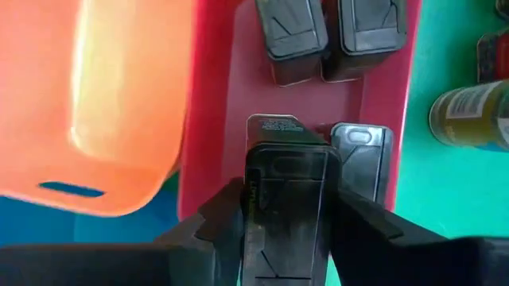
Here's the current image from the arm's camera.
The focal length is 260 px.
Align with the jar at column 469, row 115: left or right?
From what I can see, right.
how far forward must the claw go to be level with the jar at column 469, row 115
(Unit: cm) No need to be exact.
6 centimetres or so.
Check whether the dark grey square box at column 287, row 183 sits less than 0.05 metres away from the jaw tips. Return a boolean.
True
